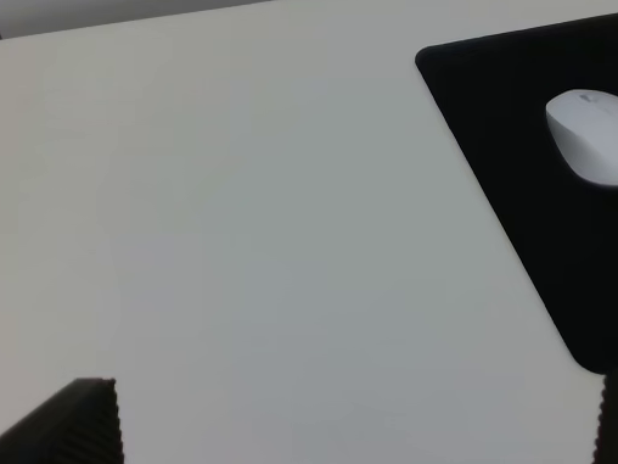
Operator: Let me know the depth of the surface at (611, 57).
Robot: Around 571 mm.
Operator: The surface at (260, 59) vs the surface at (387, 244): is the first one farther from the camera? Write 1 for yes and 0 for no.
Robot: 1
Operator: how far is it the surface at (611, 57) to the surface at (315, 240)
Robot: About 292 mm apart.
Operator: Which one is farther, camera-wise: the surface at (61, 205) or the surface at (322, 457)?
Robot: The surface at (61, 205) is the farther one.
